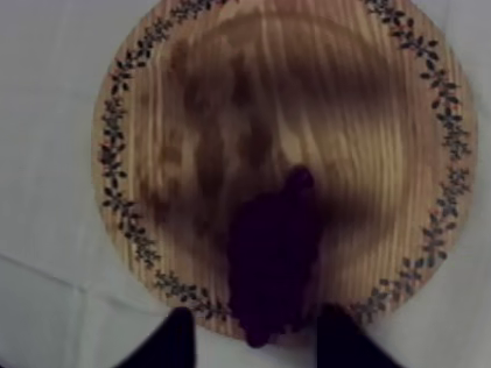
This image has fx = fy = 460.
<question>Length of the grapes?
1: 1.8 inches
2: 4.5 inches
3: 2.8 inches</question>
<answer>2</answer>
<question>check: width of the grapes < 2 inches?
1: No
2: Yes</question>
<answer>1</answer>
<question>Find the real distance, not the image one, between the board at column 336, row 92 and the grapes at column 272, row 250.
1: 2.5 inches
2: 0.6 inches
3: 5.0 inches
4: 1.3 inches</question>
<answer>3</answer>
